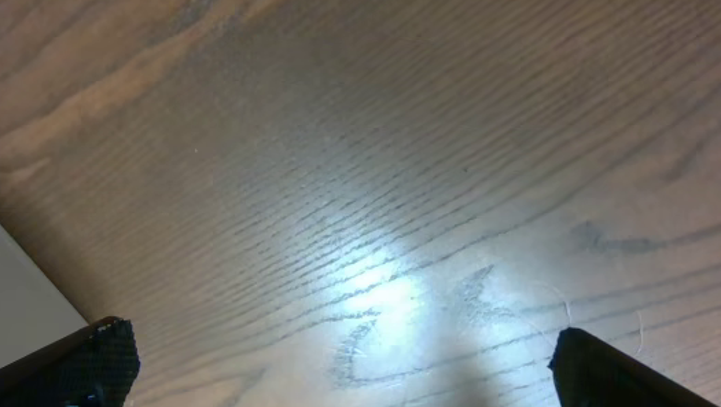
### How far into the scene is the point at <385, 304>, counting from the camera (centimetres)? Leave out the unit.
27.0

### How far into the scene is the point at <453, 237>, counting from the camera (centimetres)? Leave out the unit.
25.2

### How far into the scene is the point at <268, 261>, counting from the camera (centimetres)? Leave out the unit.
26.3

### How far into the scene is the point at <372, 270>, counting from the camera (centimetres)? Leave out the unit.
26.2

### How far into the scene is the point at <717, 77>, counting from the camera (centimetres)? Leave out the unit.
21.6

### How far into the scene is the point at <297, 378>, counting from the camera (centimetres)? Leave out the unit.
29.5

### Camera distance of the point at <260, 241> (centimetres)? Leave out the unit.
25.9

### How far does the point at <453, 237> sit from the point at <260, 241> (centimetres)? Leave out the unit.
11.1

